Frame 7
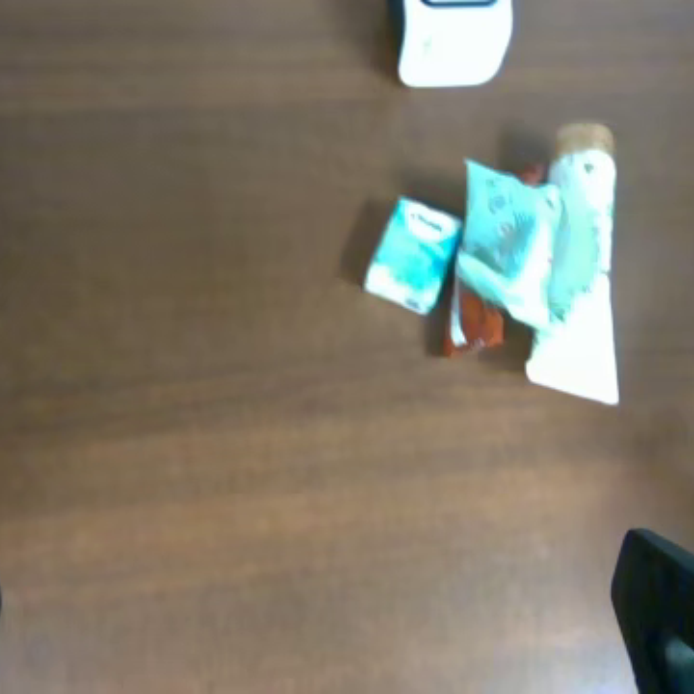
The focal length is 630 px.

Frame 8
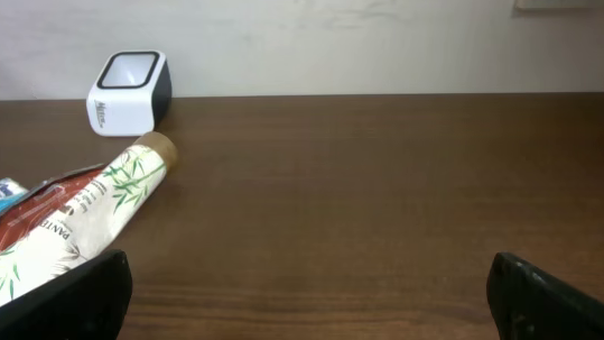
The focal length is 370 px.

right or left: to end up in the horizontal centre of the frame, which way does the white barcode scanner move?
right

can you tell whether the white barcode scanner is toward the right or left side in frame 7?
right

